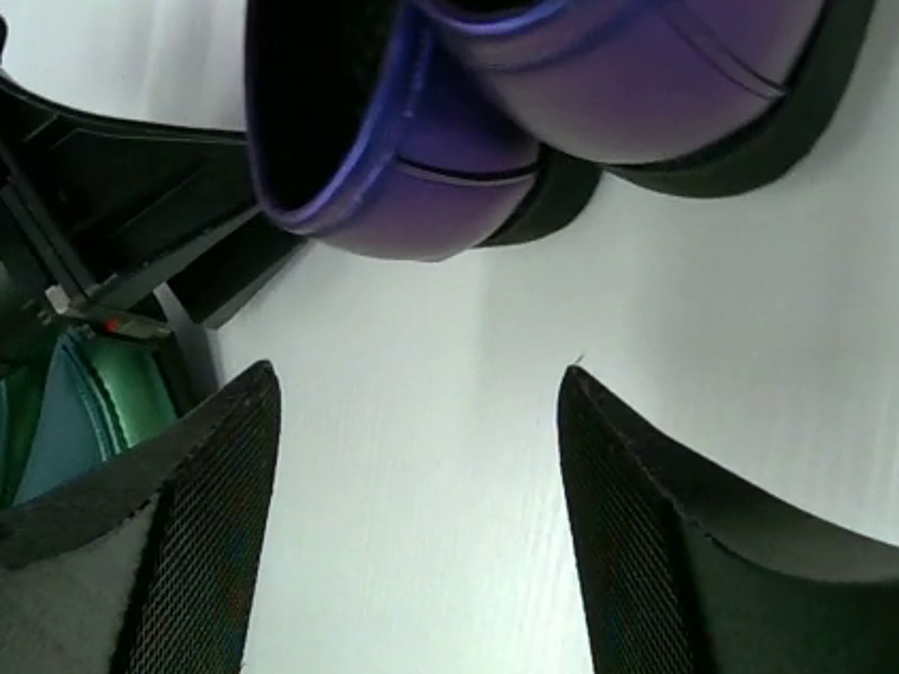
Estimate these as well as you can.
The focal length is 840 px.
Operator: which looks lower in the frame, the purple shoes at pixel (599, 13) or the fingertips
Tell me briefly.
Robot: The fingertips are lower in the frame.
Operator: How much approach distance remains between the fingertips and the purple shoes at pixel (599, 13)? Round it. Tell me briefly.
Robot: Roughly 0.04 m ahead of the tips.
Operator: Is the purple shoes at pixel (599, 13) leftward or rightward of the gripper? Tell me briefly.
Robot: Should be right.
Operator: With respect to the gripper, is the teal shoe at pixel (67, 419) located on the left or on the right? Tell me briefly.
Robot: Confirmed: left.
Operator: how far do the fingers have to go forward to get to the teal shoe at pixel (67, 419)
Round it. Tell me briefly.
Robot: 0.10 m or so.
